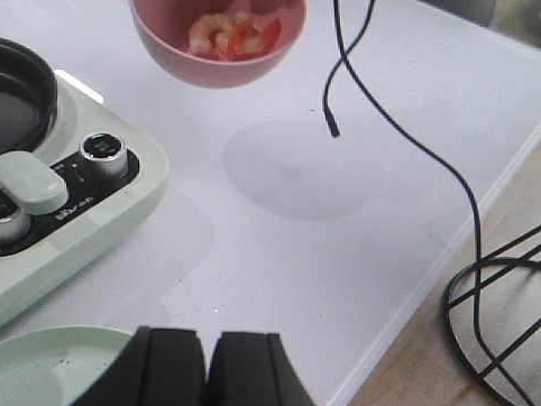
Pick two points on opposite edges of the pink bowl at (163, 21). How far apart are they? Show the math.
Actual size ≈ 11.1 cm
Edge pixels: (144, 43), (293, 43)
Size in pixels = 293 - 144 = 149 px
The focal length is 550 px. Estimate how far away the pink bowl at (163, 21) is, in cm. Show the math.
Distance = focal length × actual size / size in pixels = 550 × 11.1 / 149 = 41.0 cm
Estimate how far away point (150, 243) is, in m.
0.437
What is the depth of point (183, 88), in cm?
57.1
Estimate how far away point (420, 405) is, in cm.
122.4
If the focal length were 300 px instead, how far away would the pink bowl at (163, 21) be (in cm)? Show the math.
Distance = focal length × actual size / size in pixels = 300 × 11.1 / 149 = 22.3 cm
